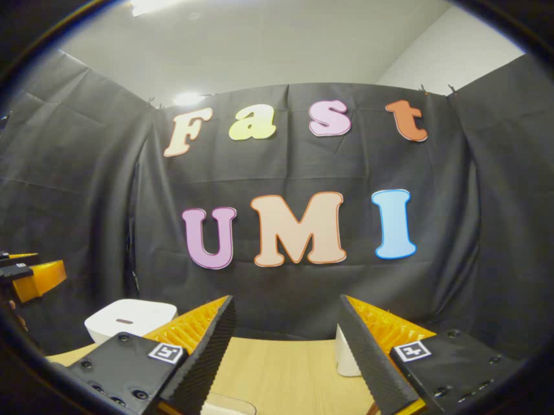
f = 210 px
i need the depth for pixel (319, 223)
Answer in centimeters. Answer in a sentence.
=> Seen from the camera, pixel (319, 223) lies at a depth of 78.7cm.
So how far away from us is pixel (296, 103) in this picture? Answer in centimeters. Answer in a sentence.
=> The distance between the lens and pixel (296, 103) is 98.0cm.
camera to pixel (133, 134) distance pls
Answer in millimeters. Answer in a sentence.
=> From the lens, pixel (133, 134) is about 881mm away.
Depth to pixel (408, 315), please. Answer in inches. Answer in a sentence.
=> In camera coordinates, pixel (408, 315) has a depth of 23.7in.
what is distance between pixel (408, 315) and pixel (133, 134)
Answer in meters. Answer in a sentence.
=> The actual distance between pixel (408, 315) and pixel (133, 134) is close to 1.656m.
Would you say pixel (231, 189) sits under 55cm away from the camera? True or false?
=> false
